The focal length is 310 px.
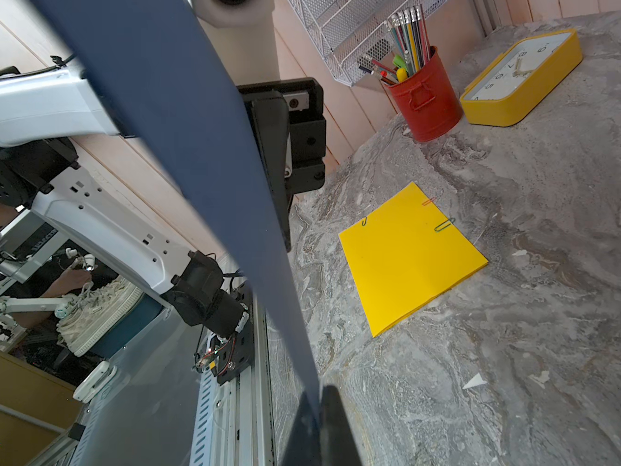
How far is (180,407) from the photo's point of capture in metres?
0.543

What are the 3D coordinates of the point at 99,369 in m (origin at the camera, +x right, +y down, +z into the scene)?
(-0.529, 0.321, 0.810)

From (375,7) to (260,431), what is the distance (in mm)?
698

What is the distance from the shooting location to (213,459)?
419 millimetres

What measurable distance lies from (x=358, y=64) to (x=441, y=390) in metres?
0.529

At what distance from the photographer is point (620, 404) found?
8.00 inches

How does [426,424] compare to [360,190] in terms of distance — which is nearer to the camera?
[426,424]

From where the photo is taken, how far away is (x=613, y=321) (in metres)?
0.231

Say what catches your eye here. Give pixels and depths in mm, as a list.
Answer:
- yellow document (410, 261): 407 mm
- dark clip (363, 222): 537 mm
- red pencil cup (424, 97): 510 mm
- yellow clock (520, 78): 426 mm
- green clip (444, 226): 408 mm
- red clip (428, 202): 459 mm

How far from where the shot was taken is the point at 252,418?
41.9 centimetres

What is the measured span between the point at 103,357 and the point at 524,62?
1157 mm

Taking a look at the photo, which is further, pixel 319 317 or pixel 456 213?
pixel 319 317

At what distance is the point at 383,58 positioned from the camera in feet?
1.897

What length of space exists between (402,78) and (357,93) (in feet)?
0.682

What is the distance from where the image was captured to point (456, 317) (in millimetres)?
318

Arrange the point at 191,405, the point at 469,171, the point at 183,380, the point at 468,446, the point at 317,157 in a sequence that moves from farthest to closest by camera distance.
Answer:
the point at 183,380 → the point at 191,405 → the point at 469,171 → the point at 468,446 → the point at 317,157

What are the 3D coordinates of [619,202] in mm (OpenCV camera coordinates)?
(290, -27, 280)

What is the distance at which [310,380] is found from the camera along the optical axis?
0.291 ft
